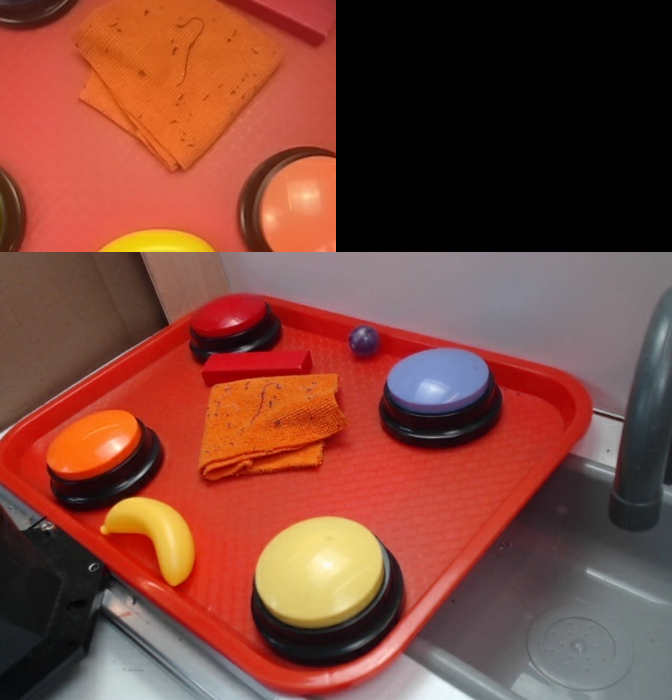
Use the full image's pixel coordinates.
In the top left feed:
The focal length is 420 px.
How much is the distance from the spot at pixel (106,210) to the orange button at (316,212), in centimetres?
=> 13.1 centimeters
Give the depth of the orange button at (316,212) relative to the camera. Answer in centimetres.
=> 24.3 centimeters
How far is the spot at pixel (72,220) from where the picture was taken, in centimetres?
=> 27.1 centimeters
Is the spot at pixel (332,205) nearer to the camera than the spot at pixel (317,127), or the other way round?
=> the spot at pixel (332,205)
